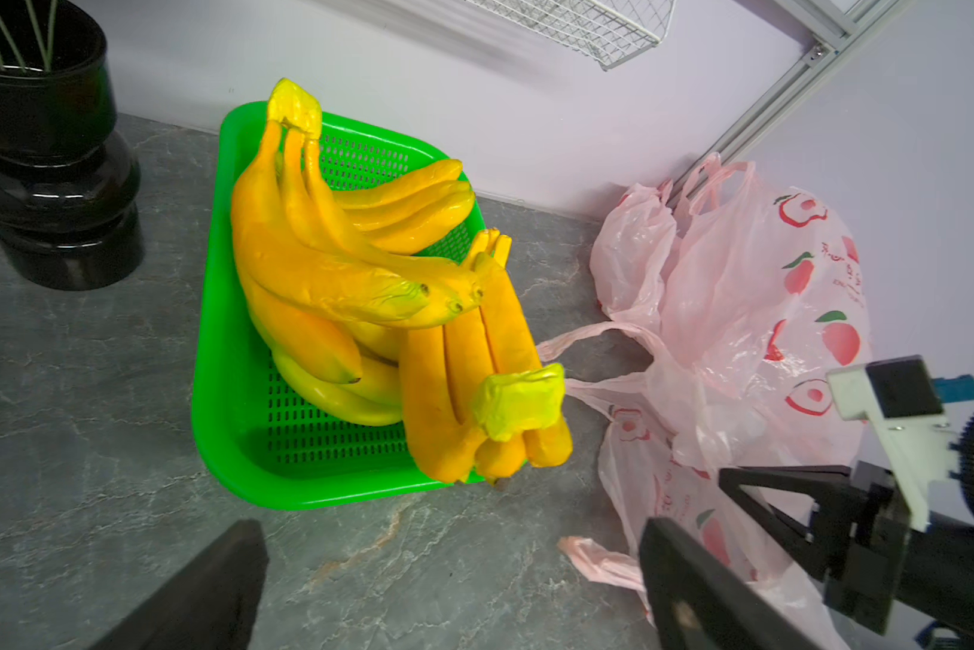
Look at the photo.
Question: Is the arm lined up on the yellow bananas at (338,273), give or take 3 centimetres? Write 1 for yes and 0 for no.
Answer: 0

Question: Lateral offset, tool tip to the bright green perforated plastic basket at (219,384)? No need to be exact. Write numbers in words.
Answer: left by fourteen centimetres

Question: Tell me the distance between the camera and the bright green perforated plastic basket at (219,384). No need to be exact. Write numbers in words.
Answer: twenty-six centimetres

Question: How far should I advance the hand so its fingertips are level with the yellow bananas at (338,273)? No need to be exact. Write numbers in words.
Answer: fourteen centimetres

